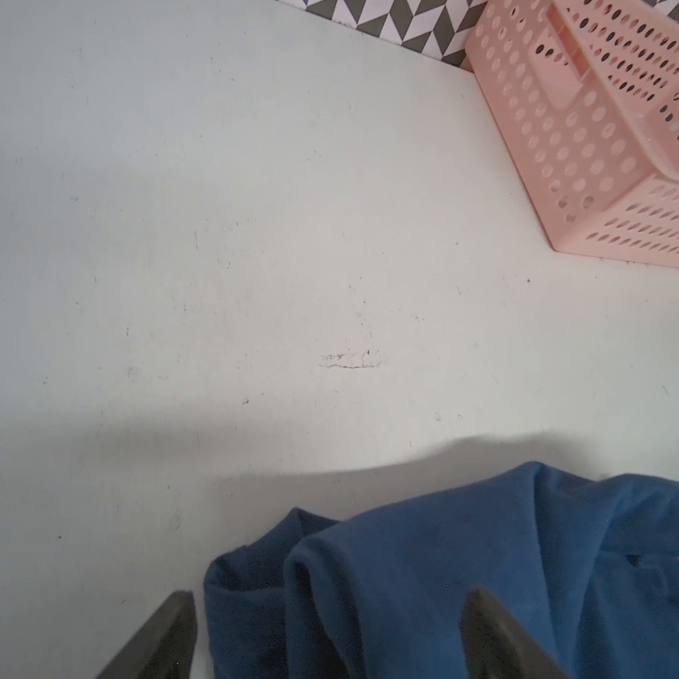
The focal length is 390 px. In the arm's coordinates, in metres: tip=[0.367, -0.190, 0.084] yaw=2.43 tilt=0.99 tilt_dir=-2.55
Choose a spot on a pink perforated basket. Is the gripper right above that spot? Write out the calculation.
Pink perforated basket: pixel (615, 156)
Going straight down, the gripper lands at: (240, 586)
Error right in the picture ≈ 0.232 m
Error up in the picture ≈ 0.252 m
Picture right, in the arm's axes = (cos(yaw), sin(yaw)) = (cos(2.43), sin(2.43)) = (-0.757, 0.653)
Picture up, in the arm's axes = (-sin(yaw), cos(yaw)) = (-0.653, -0.757)
Move = error right × picture right + error up × picture up = 0.232 × (-0.757, 0.653) + 0.252 × (-0.653, -0.757) = (-0.340, -0.039) m
New position = tip + move = (0.367, -0.190) + (-0.340, -0.039) = (0.027, -0.229) m
Distance to move = √((-0.340)² + (-0.039)²) = 0.342 m
Lined up (within 0.02 m)? 0.342 ≥ 0.02, so no
